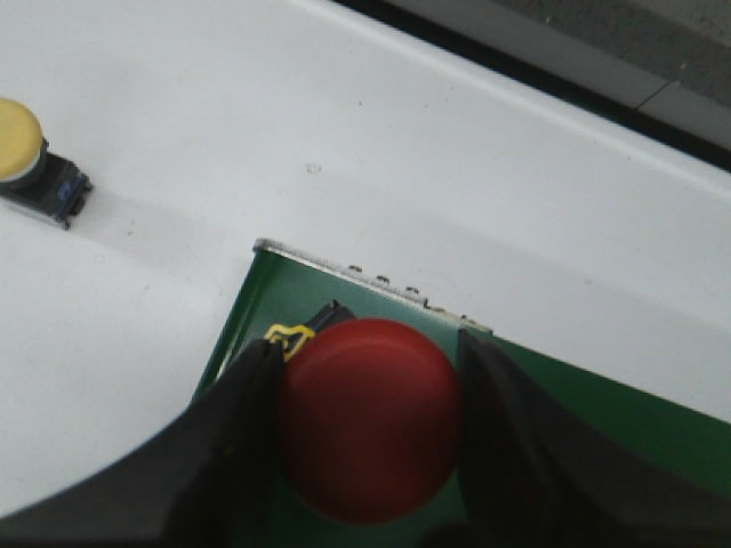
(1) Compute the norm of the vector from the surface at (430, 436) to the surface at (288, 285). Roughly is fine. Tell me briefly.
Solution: It's about 141 mm.
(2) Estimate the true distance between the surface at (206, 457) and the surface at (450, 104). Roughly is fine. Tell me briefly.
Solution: About 326 mm, straight-line.
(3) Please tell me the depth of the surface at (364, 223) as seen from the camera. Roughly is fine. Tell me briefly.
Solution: 332 mm or so.
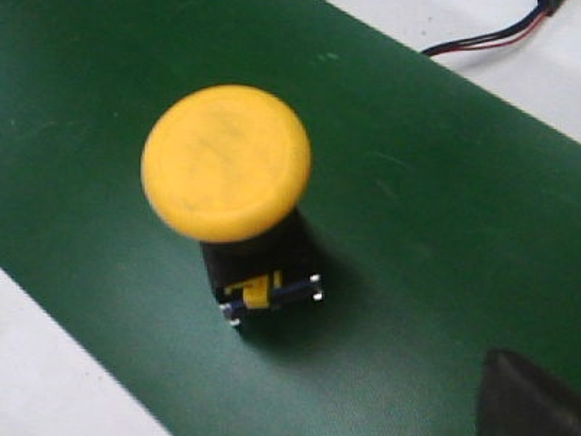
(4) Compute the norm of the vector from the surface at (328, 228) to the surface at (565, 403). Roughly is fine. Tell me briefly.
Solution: It's about 129 mm.
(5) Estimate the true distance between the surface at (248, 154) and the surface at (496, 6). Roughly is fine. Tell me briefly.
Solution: About 226 mm, straight-line.
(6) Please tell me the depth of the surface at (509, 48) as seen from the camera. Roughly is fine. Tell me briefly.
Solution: 324 mm or so.
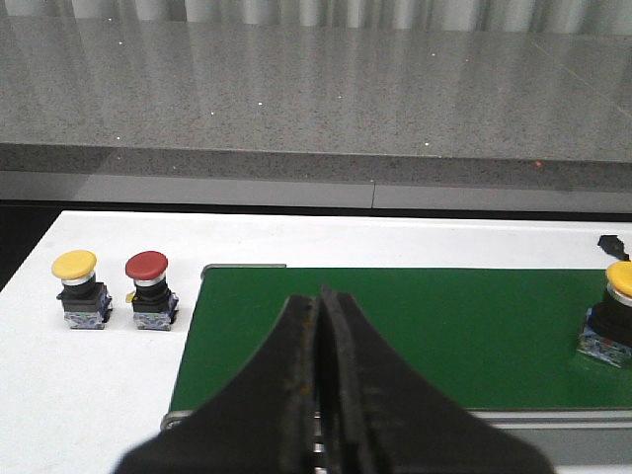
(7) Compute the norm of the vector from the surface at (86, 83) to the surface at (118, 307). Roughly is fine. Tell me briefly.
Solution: It's about 433 mm.
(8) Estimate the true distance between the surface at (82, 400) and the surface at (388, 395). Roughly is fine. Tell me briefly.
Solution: About 422 mm, straight-line.
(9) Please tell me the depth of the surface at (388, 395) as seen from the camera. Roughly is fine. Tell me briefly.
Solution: 72 mm or so.
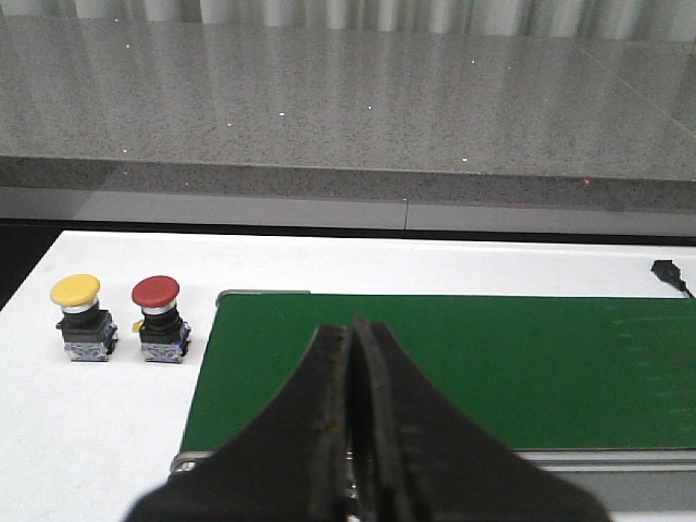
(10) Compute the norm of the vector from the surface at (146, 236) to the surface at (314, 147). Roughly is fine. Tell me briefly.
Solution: It's about 231 mm.
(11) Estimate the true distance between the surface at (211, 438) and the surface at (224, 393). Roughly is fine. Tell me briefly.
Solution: About 36 mm, straight-line.
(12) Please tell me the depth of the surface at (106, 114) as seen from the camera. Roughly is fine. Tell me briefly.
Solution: 708 mm or so.
